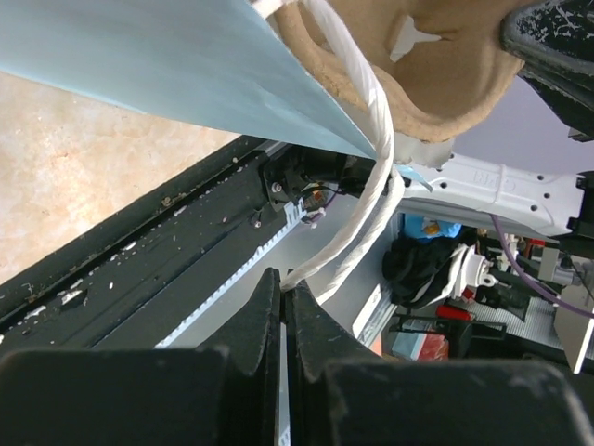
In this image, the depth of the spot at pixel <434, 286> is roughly 37.5 inches.
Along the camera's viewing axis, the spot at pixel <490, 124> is 28.3 inches out.
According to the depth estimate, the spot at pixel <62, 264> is 12.8 inches from the camera.
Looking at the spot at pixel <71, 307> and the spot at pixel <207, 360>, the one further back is the spot at pixel <71, 307>.
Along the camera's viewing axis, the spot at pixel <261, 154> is 19.6 inches out.
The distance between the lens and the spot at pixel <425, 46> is 6.7 inches.
